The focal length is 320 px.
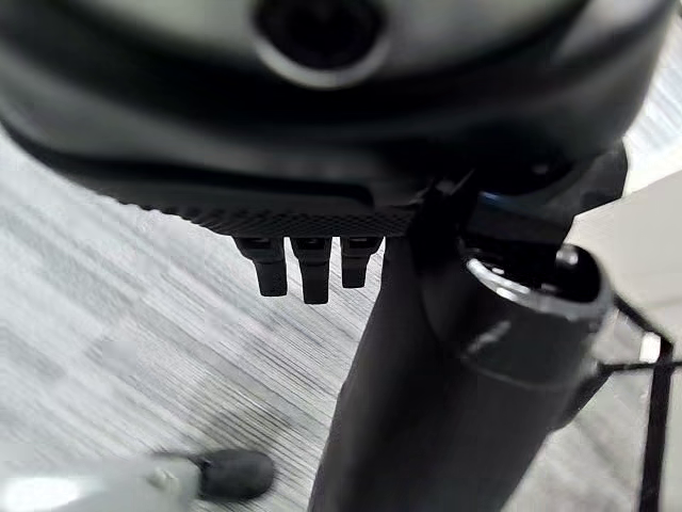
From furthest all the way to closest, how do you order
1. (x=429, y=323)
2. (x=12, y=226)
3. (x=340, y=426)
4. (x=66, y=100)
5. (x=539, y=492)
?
(x=539, y=492) > (x=12, y=226) > (x=340, y=426) > (x=429, y=323) > (x=66, y=100)

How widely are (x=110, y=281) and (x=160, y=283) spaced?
7.0 cm

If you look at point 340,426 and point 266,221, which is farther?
point 340,426

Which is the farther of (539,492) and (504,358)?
(539,492)

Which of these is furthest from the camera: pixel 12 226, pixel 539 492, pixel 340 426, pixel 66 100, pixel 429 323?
pixel 539 492

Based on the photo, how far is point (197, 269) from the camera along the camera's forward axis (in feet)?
1.778

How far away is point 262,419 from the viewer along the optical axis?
1.719ft

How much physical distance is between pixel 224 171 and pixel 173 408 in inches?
21.77

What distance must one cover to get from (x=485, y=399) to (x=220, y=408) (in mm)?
537

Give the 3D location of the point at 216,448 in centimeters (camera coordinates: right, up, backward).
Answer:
(-21.6, -27.9, -50.1)

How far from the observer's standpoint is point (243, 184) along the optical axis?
0.064m

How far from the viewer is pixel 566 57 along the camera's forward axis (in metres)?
0.046

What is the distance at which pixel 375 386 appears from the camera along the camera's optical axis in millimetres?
91

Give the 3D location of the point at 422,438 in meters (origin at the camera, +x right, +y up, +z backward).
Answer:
(0.017, -0.043, -0.082)

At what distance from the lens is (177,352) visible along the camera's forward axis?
0.510 meters

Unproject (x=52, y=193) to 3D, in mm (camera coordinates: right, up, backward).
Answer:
(-478, 117, -506)

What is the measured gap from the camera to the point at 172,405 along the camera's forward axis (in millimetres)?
494

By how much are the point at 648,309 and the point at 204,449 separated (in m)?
1.054

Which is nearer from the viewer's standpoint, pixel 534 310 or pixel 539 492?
pixel 534 310

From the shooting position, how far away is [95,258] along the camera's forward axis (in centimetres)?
50.7

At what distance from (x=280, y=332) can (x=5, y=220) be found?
44.7 cm

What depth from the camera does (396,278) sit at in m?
0.085

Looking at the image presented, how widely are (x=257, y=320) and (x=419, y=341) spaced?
51.3 centimetres
